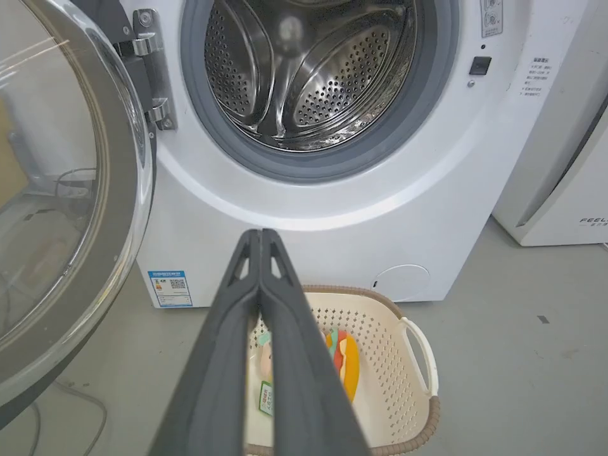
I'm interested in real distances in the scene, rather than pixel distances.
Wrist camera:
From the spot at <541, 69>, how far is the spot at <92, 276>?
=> 56.5 centimetres
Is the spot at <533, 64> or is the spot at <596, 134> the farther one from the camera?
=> the spot at <596, 134>
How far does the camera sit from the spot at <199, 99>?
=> 38.9 centimetres
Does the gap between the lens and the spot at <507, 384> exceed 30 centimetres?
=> yes
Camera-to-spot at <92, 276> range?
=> 27.5 centimetres
